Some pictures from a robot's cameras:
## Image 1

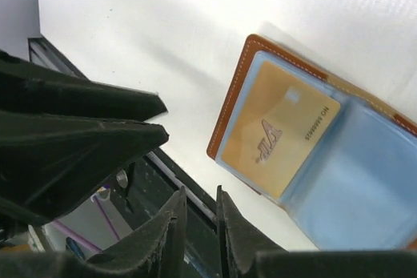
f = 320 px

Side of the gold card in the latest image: right.
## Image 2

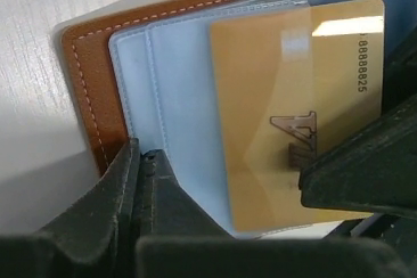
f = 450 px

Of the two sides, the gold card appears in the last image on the right.
